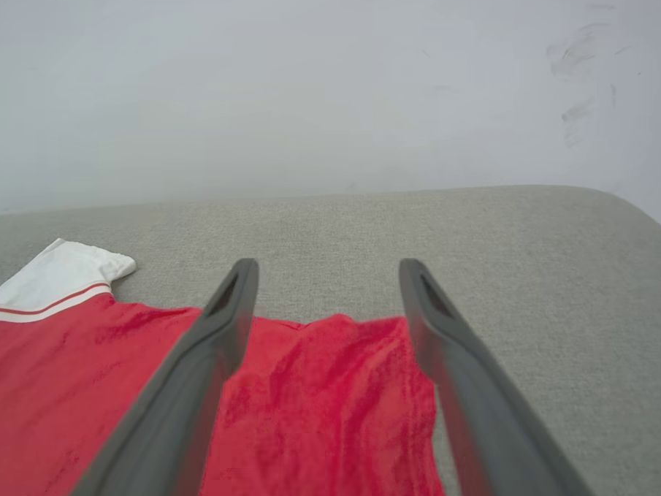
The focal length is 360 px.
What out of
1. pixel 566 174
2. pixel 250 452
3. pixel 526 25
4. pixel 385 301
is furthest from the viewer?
pixel 566 174

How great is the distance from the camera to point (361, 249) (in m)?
0.347

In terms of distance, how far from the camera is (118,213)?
0.467 m

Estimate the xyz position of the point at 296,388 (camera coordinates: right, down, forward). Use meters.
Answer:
(-0.021, 0.089, 0.226)

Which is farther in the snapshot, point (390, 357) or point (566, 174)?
point (566, 174)

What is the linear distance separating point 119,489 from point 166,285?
11.82 inches

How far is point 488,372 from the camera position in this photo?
0.070 metres

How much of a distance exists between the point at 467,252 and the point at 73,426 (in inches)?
13.06

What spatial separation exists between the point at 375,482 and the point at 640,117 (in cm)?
66.5

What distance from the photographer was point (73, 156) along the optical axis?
0.642m

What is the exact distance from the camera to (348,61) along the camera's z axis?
1.710 ft

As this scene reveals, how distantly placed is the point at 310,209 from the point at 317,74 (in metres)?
0.241

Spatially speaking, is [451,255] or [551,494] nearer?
[551,494]

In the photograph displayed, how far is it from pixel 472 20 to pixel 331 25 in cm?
19.1

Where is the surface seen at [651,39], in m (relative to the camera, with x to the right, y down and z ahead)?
(0.440, -0.287, 0.477)

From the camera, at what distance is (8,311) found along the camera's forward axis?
0.982 feet

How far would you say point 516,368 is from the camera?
9.27 inches

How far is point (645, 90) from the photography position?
0.519 meters

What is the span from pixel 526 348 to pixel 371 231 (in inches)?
7.02

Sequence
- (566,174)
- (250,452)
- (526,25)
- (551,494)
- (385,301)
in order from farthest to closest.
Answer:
1. (566,174)
2. (526,25)
3. (385,301)
4. (250,452)
5. (551,494)

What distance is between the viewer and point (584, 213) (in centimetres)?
37.9

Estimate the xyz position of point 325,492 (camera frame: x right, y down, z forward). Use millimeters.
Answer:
(-3, 126, 181)

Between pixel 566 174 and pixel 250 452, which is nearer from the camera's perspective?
pixel 250 452
